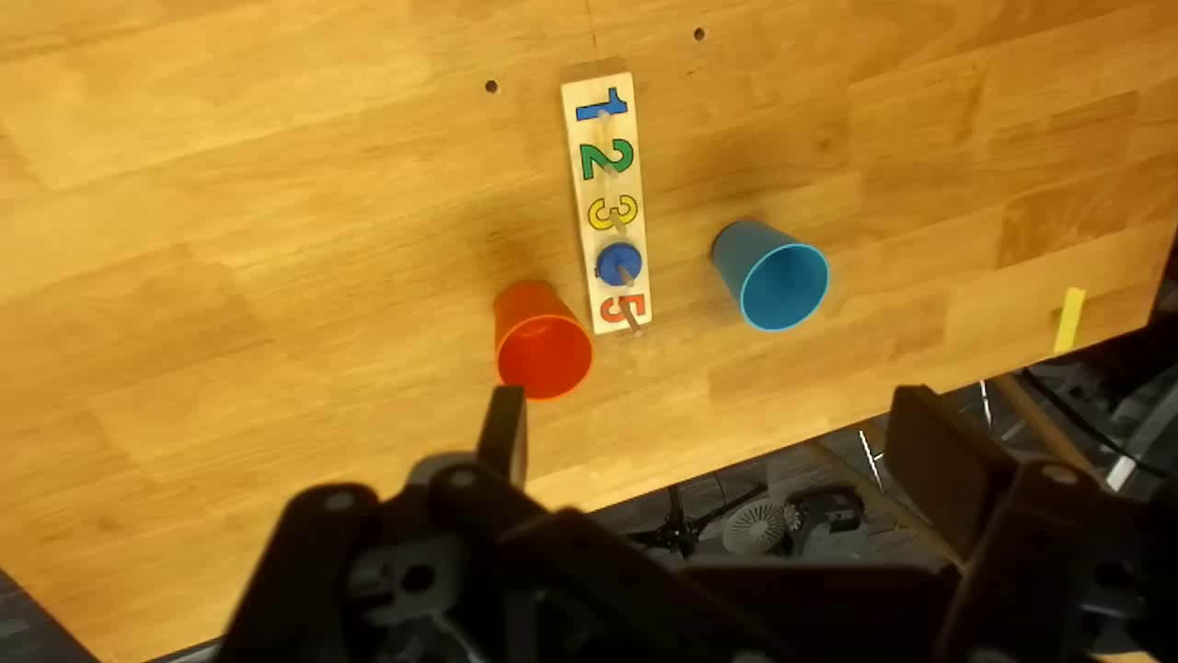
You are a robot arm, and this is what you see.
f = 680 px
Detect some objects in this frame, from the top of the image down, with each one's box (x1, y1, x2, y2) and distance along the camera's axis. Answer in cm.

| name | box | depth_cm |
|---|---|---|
| wooden number peg board | [561, 73, 653, 335] | 51.0 |
| blue cup | [711, 220, 829, 332] | 59.6 |
| blue disc | [596, 242, 642, 286] | 55.8 |
| orange cup | [494, 281, 593, 400] | 59.5 |
| yellow tape strip | [1053, 287, 1086, 354] | 73.1 |

